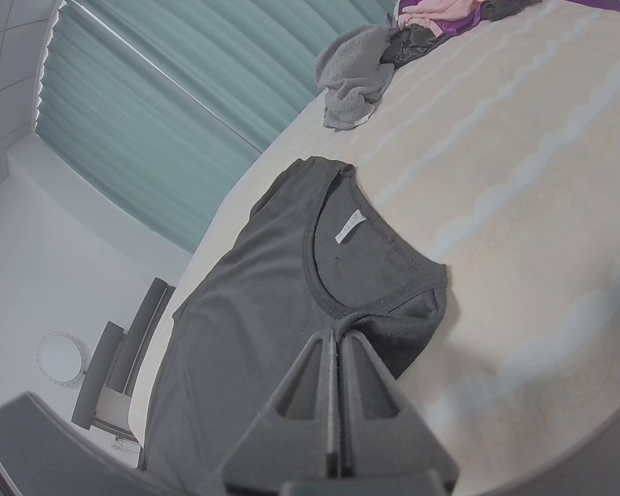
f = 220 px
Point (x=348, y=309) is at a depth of 144mm.
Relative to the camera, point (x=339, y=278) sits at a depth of 166mm.
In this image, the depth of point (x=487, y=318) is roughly 81mm.
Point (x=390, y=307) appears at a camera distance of 118mm.
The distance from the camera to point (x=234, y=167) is 1802mm.
